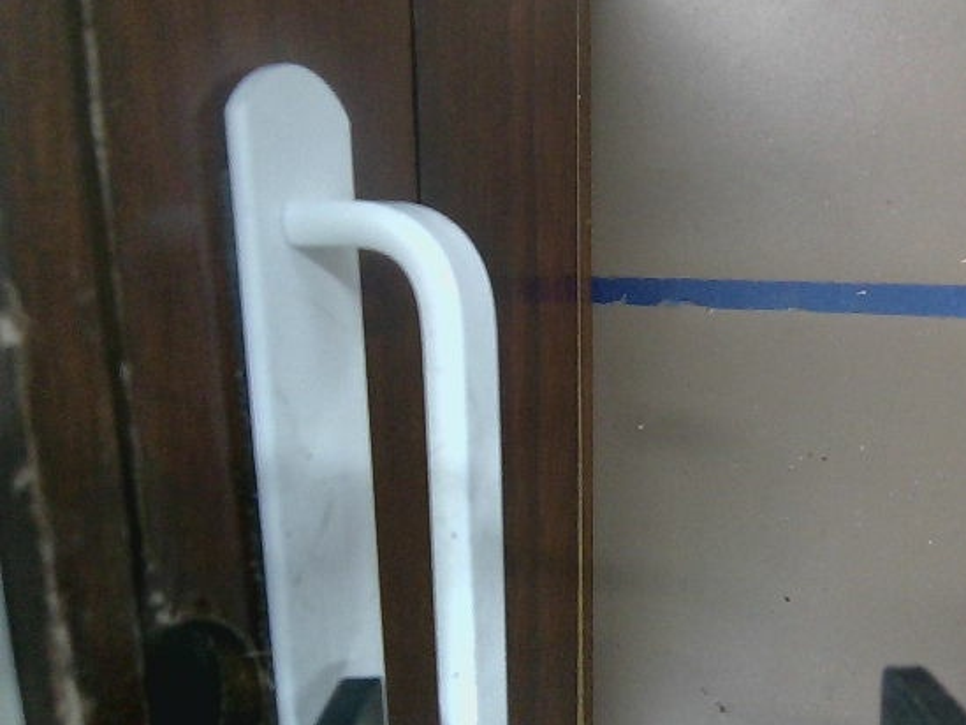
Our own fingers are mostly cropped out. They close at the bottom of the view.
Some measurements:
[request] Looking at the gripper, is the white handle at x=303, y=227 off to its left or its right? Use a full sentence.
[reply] The lateral correction needed for the white handle at x=303, y=227 is to the left.
